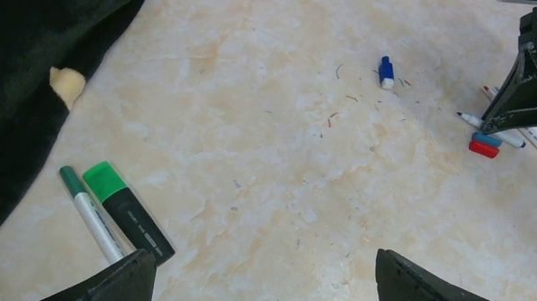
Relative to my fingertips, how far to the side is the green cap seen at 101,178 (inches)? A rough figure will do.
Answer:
6 inches left
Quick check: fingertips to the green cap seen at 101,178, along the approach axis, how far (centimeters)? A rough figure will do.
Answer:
16 centimeters
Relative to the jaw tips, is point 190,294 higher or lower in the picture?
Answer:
lower
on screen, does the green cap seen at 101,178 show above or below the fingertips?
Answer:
above
